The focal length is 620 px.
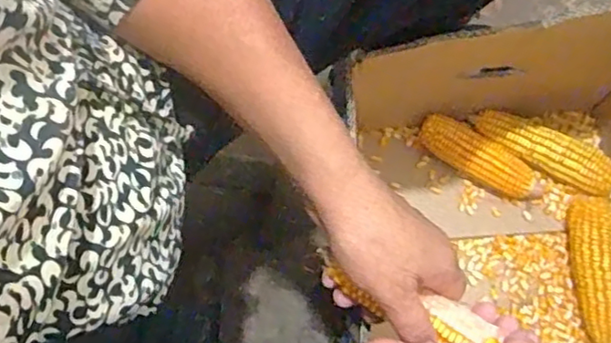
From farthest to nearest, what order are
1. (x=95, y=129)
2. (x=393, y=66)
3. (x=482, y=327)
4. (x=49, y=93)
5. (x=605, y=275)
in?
(x=393, y=66)
(x=605, y=275)
(x=482, y=327)
(x=95, y=129)
(x=49, y=93)

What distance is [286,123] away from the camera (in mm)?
327

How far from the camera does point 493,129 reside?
69.1 centimetres

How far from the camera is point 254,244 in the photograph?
2.393 ft

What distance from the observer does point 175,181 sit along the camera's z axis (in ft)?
1.21

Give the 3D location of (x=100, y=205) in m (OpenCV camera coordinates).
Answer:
(-0.100, 0.017, 0.302)

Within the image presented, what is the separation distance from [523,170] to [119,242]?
19.74 inches

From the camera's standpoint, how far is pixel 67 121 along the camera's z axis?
26.9 cm

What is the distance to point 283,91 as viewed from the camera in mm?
325

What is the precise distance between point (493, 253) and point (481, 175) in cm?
8.8

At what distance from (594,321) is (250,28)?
51.3cm

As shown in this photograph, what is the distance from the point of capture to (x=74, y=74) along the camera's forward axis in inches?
11.04

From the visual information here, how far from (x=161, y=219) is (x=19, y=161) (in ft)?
0.36

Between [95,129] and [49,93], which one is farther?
[95,129]

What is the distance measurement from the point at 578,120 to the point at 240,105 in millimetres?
523

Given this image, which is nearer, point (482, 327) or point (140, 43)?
point (140, 43)

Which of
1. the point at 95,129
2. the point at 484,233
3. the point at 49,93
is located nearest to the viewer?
the point at 49,93

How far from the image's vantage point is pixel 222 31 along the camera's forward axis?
0.31 m

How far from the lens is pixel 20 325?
9.55 inches

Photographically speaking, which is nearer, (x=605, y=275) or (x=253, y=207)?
(x=605, y=275)

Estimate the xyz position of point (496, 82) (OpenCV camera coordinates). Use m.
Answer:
(0.232, -0.108, 0.749)

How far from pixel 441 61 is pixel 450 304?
1.451 feet

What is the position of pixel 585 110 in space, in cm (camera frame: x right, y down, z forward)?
(31.9, -6.9, 70.6)
